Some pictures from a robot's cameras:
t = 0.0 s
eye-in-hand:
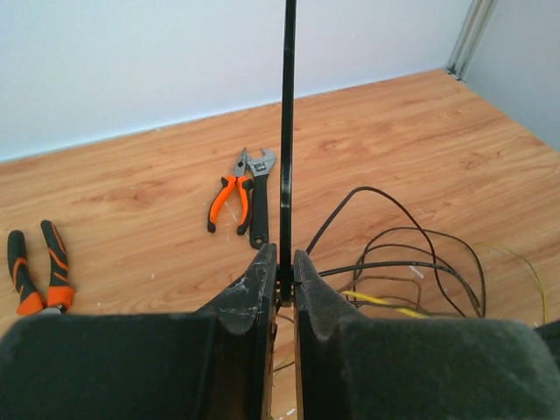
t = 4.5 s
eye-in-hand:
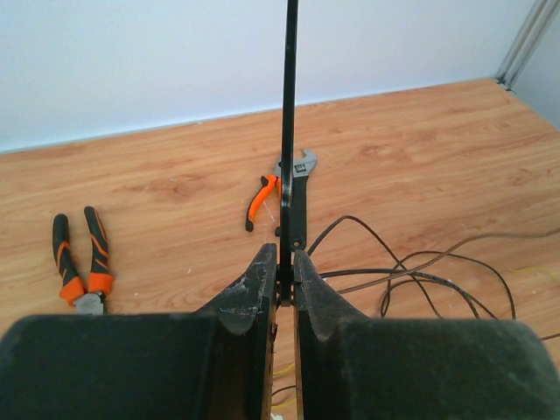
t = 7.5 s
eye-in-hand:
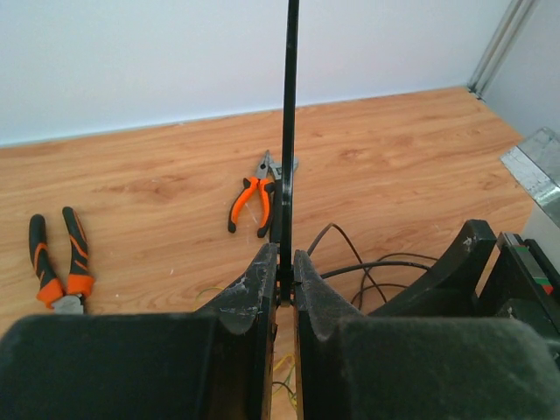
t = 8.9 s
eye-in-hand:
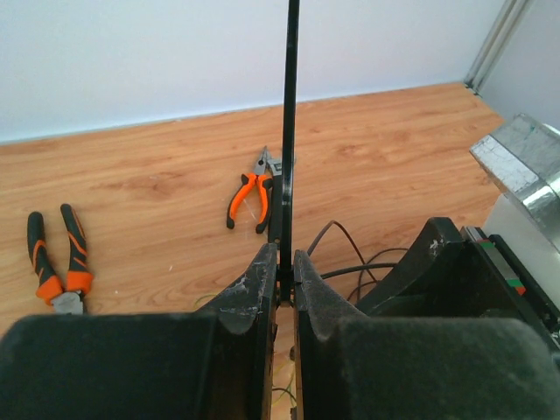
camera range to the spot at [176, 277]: 40.8 cm.
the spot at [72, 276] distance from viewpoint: 37.5 cm.
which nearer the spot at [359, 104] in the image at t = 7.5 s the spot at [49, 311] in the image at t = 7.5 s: The spot at [49, 311] in the image at t = 7.5 s.
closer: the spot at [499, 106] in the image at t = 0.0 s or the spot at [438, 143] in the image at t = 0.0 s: The spot at [438, 143] in the image at t = 0.0 s.
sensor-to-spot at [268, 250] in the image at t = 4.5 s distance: 13.9 cm.
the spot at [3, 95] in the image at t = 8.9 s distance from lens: 49.6 cm.
